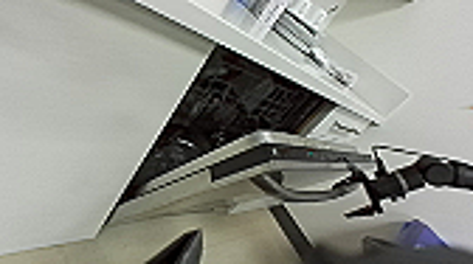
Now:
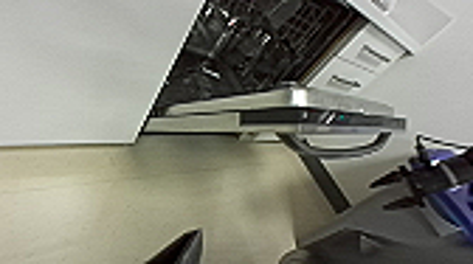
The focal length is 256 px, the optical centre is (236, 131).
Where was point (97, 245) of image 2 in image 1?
out of view
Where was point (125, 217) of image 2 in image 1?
out of view
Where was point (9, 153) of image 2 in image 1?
out of view
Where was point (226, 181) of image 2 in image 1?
hidden
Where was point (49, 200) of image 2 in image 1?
out of view
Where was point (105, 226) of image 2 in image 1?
out of view
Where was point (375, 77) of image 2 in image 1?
hidden
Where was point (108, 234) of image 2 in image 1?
out of view
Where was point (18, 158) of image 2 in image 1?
out of view
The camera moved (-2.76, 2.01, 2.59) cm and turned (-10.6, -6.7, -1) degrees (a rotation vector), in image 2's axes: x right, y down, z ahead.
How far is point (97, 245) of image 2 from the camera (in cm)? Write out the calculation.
Match in image 1: out of view, so can't triangulate
Estimated depth ≈ 79.7 cm
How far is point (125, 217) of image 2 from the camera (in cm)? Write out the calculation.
Match in image 1: out of view, so can't triangulate
Estimated depth ≈ 87.9 cm
